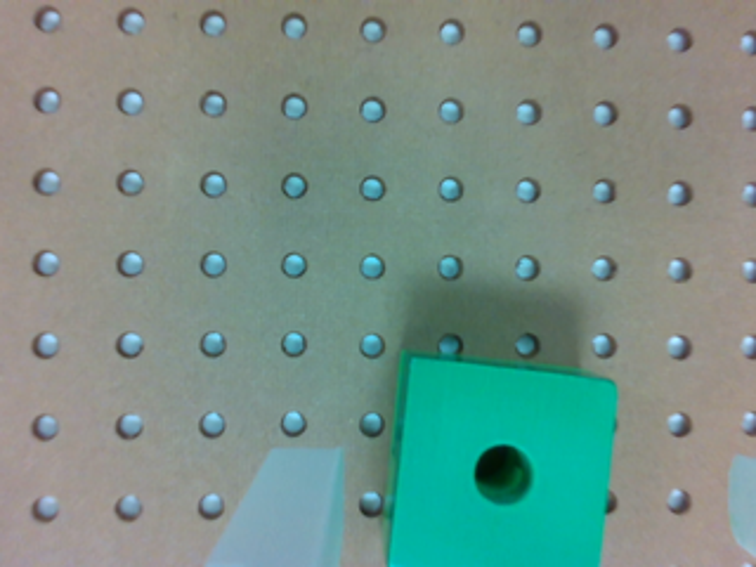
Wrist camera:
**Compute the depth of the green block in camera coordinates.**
9.1 inches

